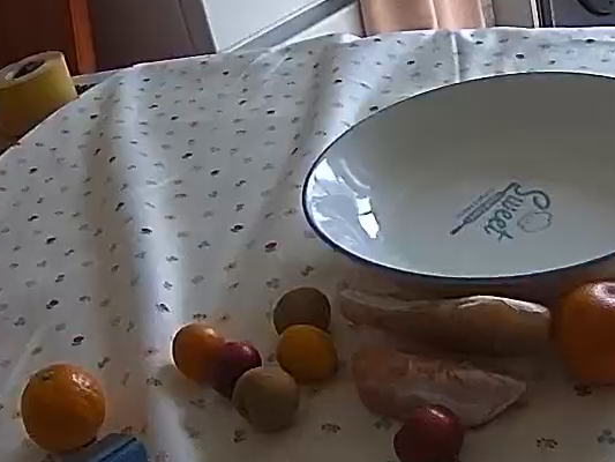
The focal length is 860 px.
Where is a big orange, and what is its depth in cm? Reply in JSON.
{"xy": [606, 332], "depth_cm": 32.6}
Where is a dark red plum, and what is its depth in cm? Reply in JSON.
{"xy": [234, 366], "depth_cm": 36.9}
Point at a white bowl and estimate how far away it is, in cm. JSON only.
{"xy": [397, 178], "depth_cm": 48.6}
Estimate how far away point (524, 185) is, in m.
0.473
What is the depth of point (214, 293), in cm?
44.9
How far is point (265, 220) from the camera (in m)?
0.500
